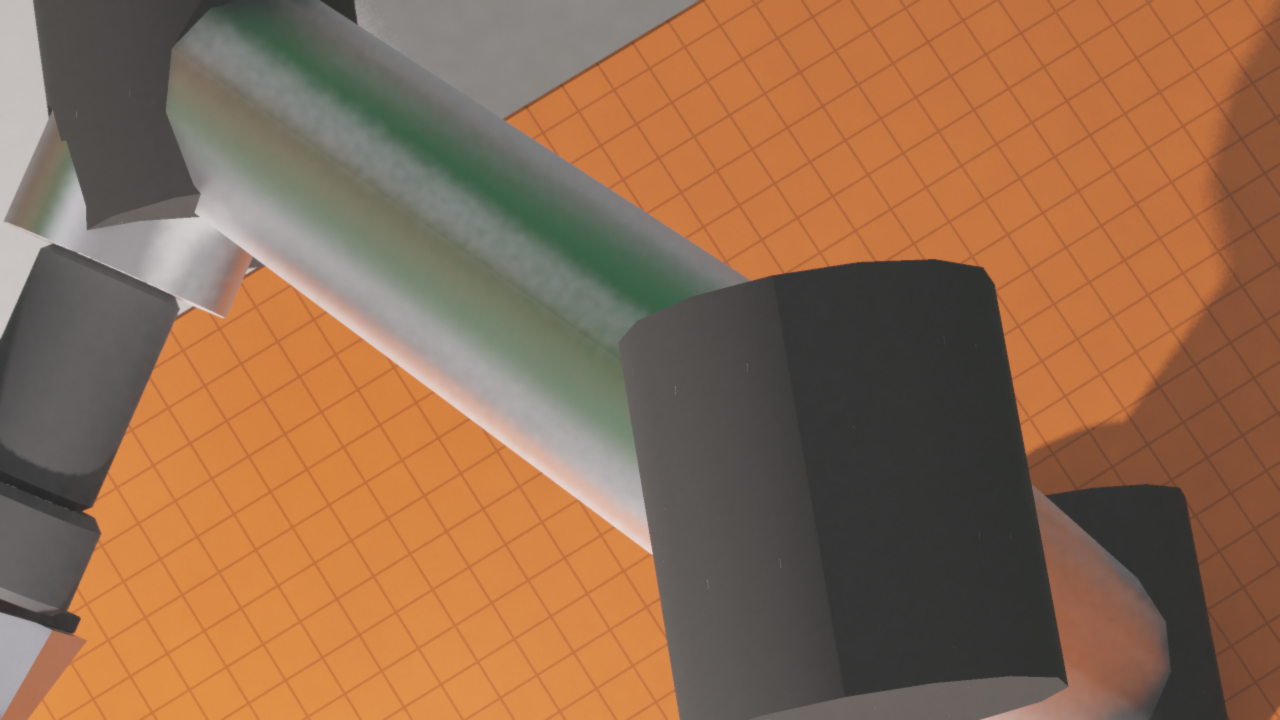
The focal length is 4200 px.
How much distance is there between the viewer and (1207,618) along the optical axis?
1.48 m

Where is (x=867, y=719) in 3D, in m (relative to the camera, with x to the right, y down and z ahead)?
(0.059, 0.093, 1.090)

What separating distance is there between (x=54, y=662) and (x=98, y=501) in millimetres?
273

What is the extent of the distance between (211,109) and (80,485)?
133mm

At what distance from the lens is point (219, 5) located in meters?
1.29

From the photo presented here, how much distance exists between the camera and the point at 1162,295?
1649 millimetres

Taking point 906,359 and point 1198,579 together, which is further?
point 1198,579

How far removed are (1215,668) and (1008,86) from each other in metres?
0.30

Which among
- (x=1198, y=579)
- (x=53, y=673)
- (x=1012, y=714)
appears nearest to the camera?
(x=1012, y=714)

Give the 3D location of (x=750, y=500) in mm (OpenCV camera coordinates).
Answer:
(28, 35, 1058)

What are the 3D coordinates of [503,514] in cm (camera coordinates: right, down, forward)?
(-5.3, 6.0, 163.1)

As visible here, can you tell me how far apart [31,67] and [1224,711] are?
118.9 cm

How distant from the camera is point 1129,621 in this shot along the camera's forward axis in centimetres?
135.0

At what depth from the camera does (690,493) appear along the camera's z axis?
107.2 centimetres

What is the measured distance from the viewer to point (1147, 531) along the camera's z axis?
4.764ft

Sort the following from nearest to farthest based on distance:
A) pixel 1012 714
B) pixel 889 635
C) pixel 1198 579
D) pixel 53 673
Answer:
pixel 889 635, pixel 1012 714, pixel 53 673, pixel 1198 579

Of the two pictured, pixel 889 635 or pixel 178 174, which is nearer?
pixel 889 635

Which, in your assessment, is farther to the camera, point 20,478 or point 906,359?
point 20,478

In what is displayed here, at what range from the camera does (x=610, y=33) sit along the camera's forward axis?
247.5cm

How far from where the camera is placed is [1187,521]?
1479mm

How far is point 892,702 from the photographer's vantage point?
1.06 meters

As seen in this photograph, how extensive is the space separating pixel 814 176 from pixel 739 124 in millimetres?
36

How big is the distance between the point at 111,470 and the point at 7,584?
0.34 m
